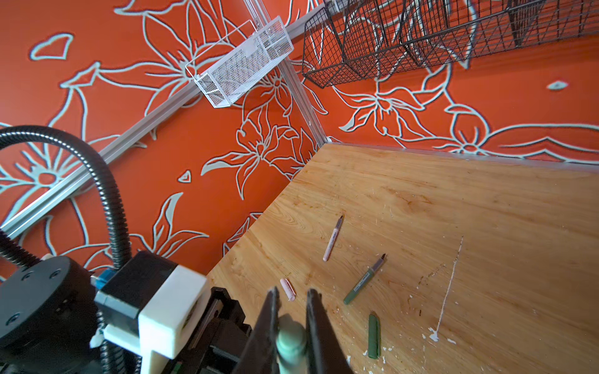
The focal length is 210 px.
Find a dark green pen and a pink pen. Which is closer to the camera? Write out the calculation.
Dark green pen: at (364, 280), depth ≈ 41.1 cm
Pink pen: at (332, 241), depth ≈ 51.6 cm
Depths: 41.1 < 51.6
Closer: dark green pen
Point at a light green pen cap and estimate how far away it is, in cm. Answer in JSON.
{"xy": [290, 337], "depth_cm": 7.2}
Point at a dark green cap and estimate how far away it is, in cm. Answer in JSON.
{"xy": [373, 335], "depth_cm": 34.3}
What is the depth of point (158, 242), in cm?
62.5
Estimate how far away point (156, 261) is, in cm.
12.2
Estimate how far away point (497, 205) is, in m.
0.387
